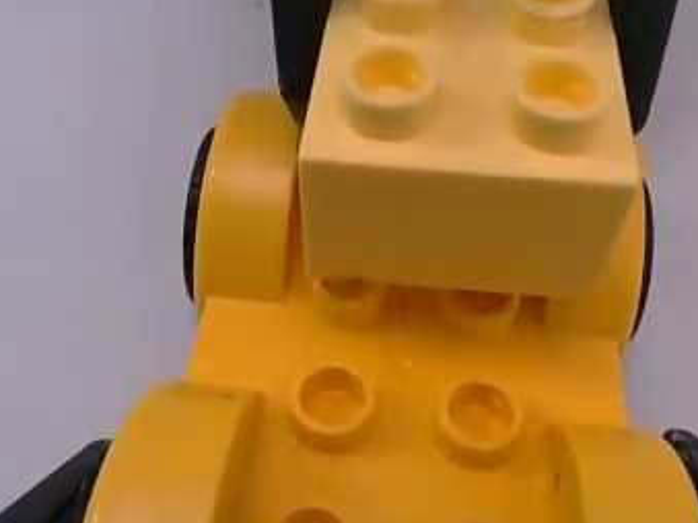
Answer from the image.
<question>Is the point at column 388, row 91 less than 6cm away from where the picture was taken?</question>
<answer>No</answer>
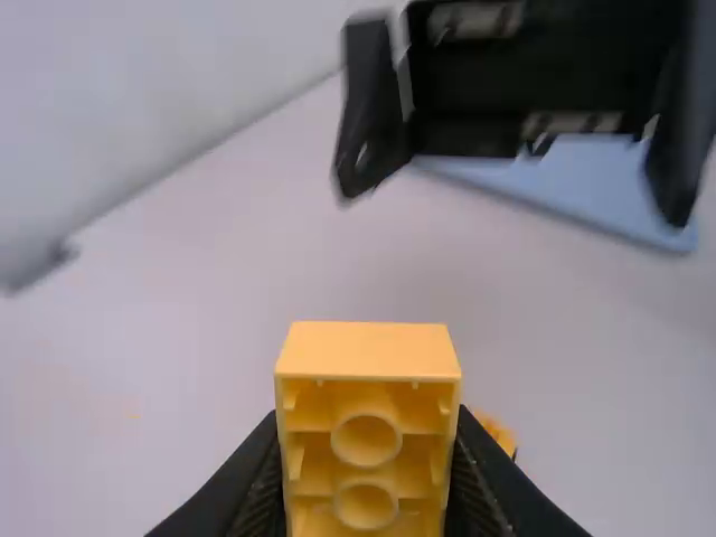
<question>Is the point at column 392, row 66 less than 20cm away from where the picture was taken?</question>
<answer>Yes</answer>
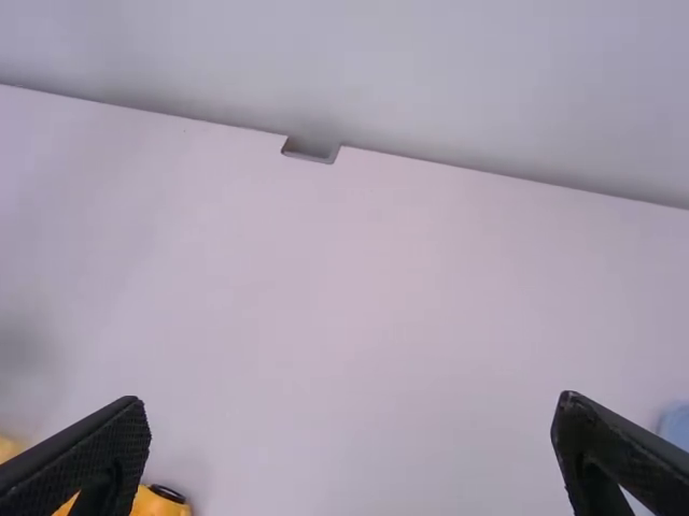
<question>Is the point at column 22, row 307 less than 20cm away from where the picture was taken?</question>
<answer>No</answer>
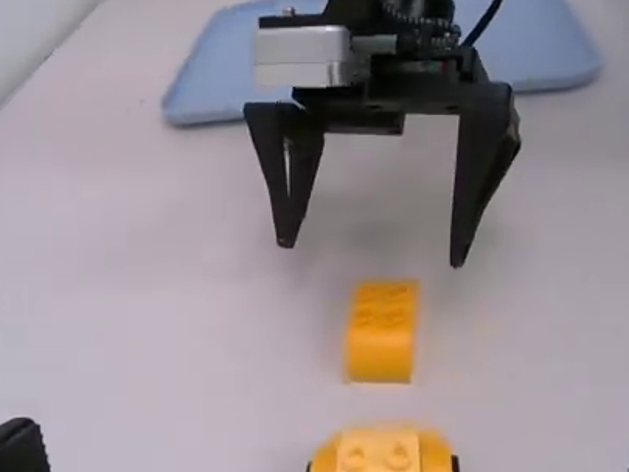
<question>Is the point at column 184, row 100 less than 30cm away from where the picture was taken?</question>
<answer>No</answer>
